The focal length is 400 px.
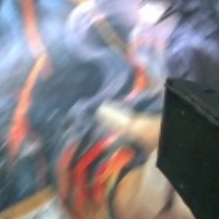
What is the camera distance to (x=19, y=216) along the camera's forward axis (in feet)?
0.40

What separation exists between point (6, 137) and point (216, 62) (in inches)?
3.18

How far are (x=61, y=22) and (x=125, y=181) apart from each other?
0.06m

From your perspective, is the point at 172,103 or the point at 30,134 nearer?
the point at 172,103

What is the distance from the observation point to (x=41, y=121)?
131mm

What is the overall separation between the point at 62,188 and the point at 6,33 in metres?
0.06

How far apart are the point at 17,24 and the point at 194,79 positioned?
6.6 centimetres

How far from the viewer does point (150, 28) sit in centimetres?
15.3

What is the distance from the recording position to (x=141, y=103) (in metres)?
0.14

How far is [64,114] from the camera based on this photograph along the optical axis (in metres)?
0.13

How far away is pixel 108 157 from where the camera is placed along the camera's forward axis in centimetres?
13.5

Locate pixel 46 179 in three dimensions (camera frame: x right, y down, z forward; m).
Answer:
(-0.020, 0.022, 0.126)

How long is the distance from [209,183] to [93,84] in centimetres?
6.3

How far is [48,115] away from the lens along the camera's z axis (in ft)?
0.43

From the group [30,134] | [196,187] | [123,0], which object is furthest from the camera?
[123,0]

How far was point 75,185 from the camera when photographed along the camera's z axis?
0.423 ft

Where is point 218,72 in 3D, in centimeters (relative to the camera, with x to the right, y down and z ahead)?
(3.8, -1.4, 15.5)

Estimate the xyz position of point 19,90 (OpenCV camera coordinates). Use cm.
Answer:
(-3.0, -0.6, 13.2)

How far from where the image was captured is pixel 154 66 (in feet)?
0.49

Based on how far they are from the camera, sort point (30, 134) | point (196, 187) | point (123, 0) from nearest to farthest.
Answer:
point (196, 187), point (30, 134), point (123, 0)

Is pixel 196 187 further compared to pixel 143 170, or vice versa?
pixel 143 170

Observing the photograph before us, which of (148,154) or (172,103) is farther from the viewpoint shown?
(148,154)
